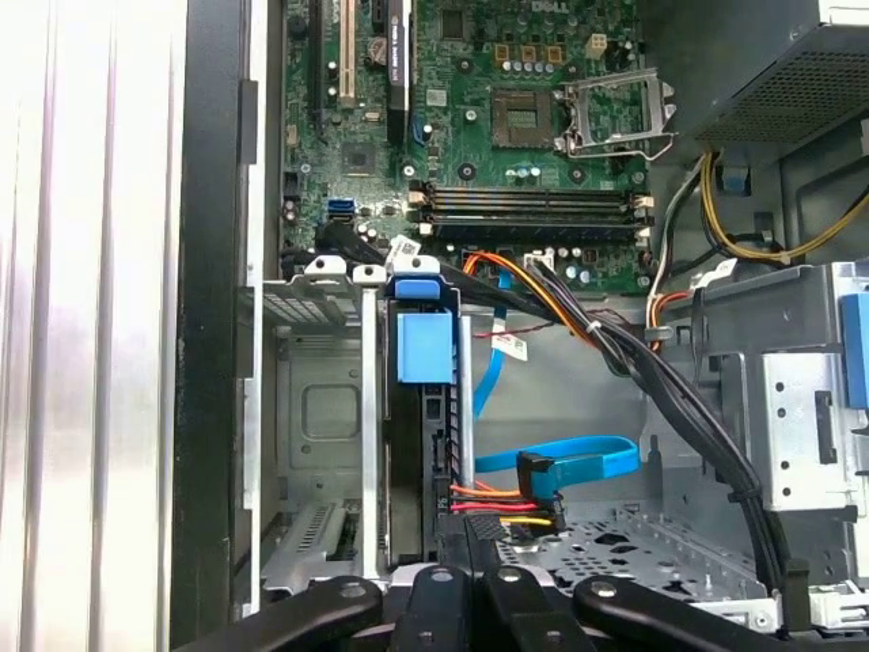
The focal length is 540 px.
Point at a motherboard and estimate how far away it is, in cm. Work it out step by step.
Position in the image: (463, 128)
Edge pixels: (284, 142), (658, 147)
Size in pixels = √((658 - 284)² + (147 - 142)²) = 374 px
Physical size ≈ 24.4 cm
Depth = focal length · physical size / size in pixels = 540 · 24.4 / 374 = 35.2 cm
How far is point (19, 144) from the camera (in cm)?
35.1
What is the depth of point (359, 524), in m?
0.31
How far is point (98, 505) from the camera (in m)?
0.33
